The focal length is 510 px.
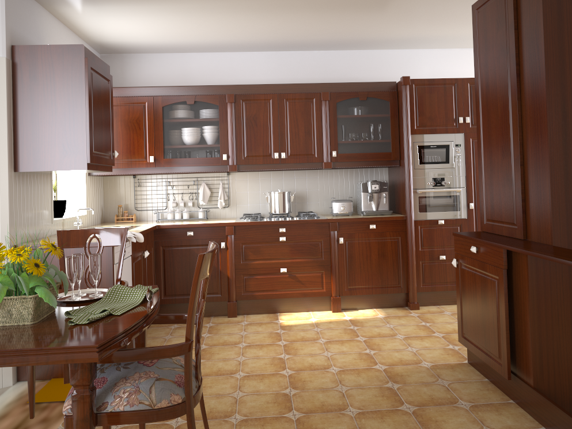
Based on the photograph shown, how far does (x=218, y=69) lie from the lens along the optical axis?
16.1ft

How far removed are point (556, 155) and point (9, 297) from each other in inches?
91.4

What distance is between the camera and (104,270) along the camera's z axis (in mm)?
3153

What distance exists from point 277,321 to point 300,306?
0.34m

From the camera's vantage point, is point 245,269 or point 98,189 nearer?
point 245,269

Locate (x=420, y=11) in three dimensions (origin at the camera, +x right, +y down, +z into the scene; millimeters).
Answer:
(1054, -1586, 3856)

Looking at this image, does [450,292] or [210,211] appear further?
[210,211]

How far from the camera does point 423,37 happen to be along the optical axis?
15.0ft

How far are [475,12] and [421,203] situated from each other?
6.20ft

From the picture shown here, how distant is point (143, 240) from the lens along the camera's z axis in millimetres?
3552

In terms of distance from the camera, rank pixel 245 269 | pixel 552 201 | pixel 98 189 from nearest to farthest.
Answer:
pixel 552 201 < pixel 245 269 < pixel 98 189

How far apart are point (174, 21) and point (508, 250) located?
9.67 feet

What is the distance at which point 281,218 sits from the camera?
446 centimetres

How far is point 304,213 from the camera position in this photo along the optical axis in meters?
4.58

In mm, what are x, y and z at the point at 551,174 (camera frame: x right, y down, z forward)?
(1260, -189, 2402)

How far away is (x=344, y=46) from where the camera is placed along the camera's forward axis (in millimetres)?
4822

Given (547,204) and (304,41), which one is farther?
(304,41)

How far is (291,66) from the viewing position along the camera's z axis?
495 centimetres

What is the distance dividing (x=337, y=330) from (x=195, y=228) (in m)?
1.47

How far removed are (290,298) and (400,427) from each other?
218 centimetres

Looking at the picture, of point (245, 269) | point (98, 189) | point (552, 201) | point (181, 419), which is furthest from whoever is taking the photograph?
point (98, 189)

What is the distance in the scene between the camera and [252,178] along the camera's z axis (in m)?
5.00

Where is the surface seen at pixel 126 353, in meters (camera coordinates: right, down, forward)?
(-0.44, 0.38, 1.45)
